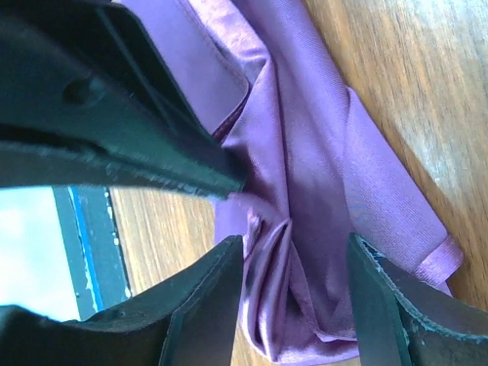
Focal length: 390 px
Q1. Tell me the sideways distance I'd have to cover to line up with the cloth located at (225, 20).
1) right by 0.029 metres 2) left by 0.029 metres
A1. 2) left by 0.029 metres

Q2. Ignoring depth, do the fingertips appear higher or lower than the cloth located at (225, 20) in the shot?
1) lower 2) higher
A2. 1) lower

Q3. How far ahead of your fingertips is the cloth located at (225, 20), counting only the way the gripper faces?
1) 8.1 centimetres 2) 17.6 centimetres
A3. 1) 8.1 centimetres

